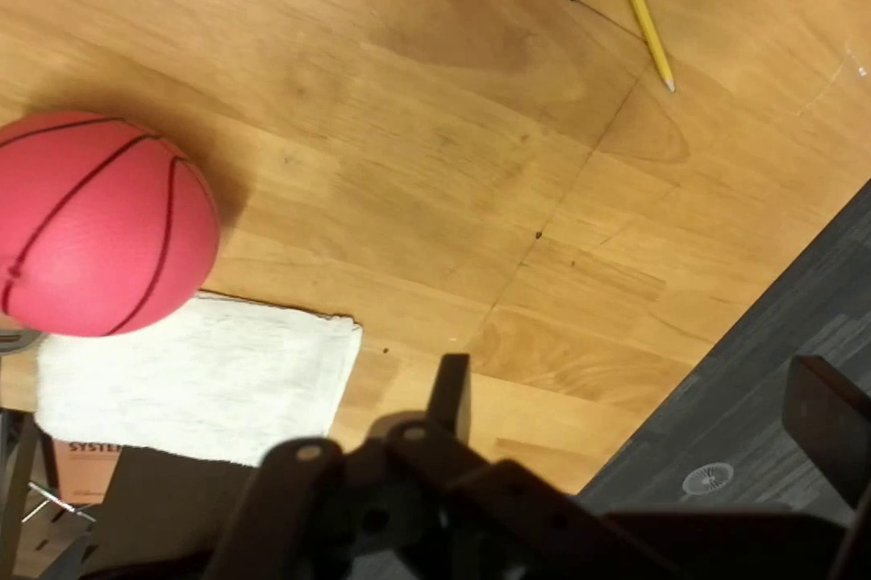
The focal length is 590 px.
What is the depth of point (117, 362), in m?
0.439
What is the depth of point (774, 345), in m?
2.034
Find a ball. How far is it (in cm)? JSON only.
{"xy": [109, 216], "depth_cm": 28.9}
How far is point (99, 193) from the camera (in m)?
0.286
